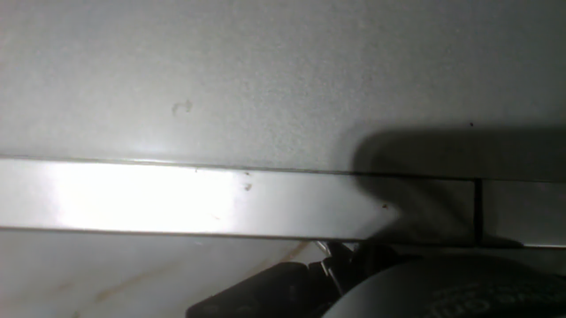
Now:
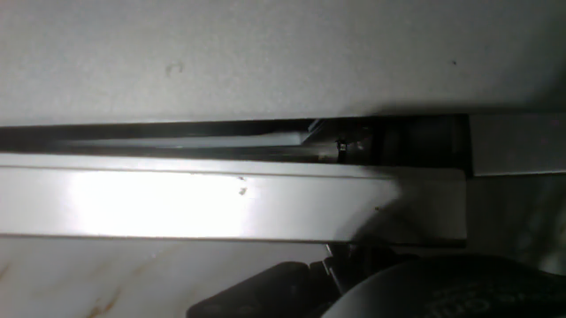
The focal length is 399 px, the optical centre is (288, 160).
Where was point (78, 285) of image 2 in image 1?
[36, 300]
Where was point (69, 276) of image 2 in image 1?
[28, 290]
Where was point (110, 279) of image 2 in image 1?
[69, 299]
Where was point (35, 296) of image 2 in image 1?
out of view
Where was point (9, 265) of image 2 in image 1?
out of view
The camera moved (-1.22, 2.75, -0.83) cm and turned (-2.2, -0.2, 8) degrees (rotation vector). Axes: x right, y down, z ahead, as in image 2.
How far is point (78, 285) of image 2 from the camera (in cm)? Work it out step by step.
Match in image 1: (36, 300)
Lens distortion: small
Corrected for the turn = (36, 300) rotated by (2.2, 0.2, -8) degrees = (62, 316)
Parallax in y = 316 − 285 = 31 px
Pixels from centre = 316 − 160 = 156 px
Depth = (focal length × move down − pixels from centre × move ahead) / parallax = (399 × 2.75 − 156 × (-0.83)) / 31 = (1097.25 − (-129.48)) / 31 = 1226.73 / 31 = 39.6 cm
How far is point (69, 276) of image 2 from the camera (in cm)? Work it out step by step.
Match in image 1: (28, 290)
Lens distortion: small
Corrected for the turn = (28, 290) rotated by (2.2, 0.2, -8) degrees = (53, 307)
Parallax in y = 307 − 276 = 31 px
Pixels from centre = 307 − 160 = 147 px
Depth = (focal length × move down − pixels from centre × move ahead) / parallax = (399 × 2.75 − 147 × (-0.83)) / 31 = (1097.25 − (-122.01)) / 31 = 1219.26 / 31 = 39.3 cm
